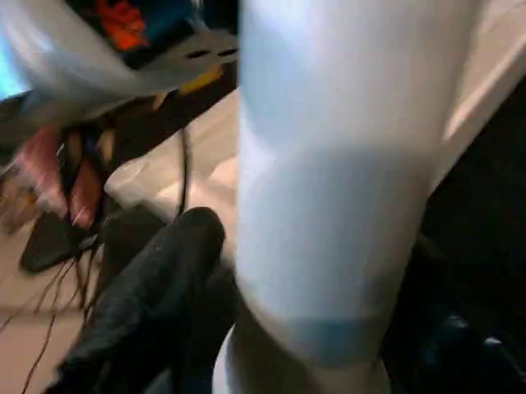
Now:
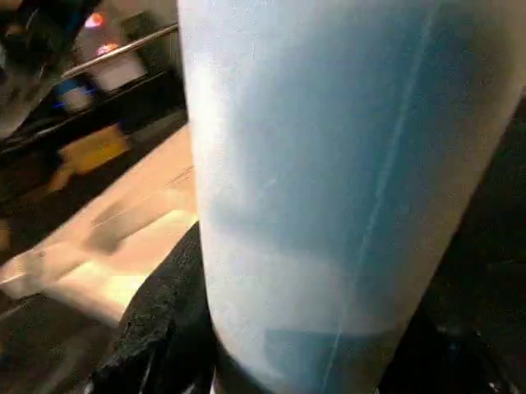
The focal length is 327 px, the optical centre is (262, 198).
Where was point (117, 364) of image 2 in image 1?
on the gripper
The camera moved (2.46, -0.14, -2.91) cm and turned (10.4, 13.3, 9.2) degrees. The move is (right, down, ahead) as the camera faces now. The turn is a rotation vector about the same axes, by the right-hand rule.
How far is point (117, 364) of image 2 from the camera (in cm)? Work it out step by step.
In image 1: it moves with the camera, so can't triangulate
Estimated depth ≈ 5.3 cm
